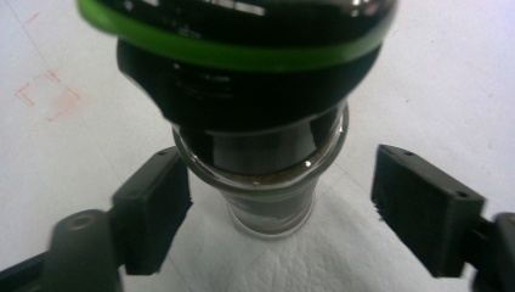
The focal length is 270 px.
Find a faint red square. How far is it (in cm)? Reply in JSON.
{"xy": [47, 94], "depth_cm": 17.9}
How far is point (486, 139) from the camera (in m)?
0.140
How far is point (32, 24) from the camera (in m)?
0.215
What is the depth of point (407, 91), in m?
0.157
